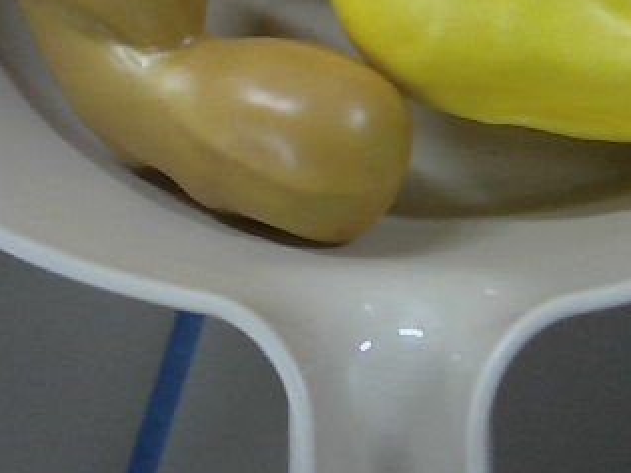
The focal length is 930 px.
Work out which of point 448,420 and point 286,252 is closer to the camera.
point 448,420
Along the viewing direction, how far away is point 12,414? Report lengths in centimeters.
32.9 cm
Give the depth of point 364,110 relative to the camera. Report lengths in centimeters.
15.6 cm
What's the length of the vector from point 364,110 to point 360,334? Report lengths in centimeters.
3.8 cm
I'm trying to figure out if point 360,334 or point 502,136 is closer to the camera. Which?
point 360,334
